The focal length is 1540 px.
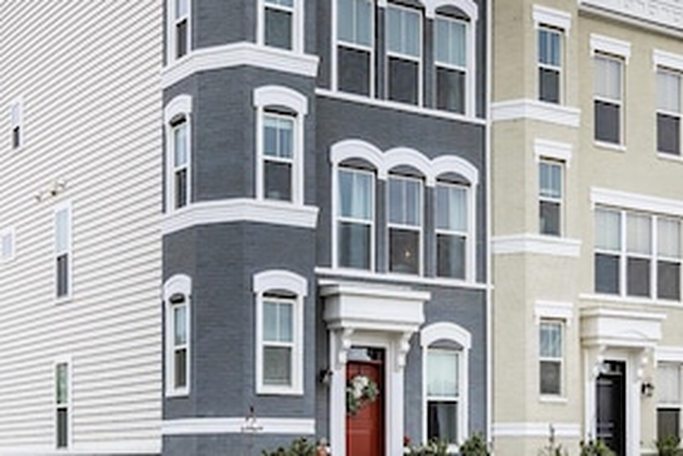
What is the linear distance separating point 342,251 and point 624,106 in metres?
8.39

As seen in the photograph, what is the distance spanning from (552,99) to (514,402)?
6214 millimetres

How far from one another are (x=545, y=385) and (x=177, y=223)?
8298mm

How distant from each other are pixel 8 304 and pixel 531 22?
14.1 metres

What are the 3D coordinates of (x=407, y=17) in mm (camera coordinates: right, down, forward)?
(1277, -4089, 29827)

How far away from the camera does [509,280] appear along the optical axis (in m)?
30.4

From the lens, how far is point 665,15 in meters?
34.0

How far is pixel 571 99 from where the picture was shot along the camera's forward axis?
3136cm

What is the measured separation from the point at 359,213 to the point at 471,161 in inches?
120

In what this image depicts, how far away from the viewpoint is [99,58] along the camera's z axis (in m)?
31.8

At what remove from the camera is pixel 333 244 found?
28.2 metres

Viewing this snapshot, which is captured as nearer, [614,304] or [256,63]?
[256,63]

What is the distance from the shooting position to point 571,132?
31399 mm

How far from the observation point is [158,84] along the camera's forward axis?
1133 inches

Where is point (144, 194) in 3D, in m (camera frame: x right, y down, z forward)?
(-3.73, -0.64, 29.17)

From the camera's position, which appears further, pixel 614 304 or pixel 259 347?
pixel 614 304

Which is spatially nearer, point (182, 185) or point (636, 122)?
point (182, 185)

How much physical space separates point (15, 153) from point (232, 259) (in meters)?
11.8

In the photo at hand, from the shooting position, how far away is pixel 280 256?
2684 centimetres

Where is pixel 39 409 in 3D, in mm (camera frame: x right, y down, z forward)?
(-6526, 3918, 33375)

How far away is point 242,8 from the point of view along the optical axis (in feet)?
87.4
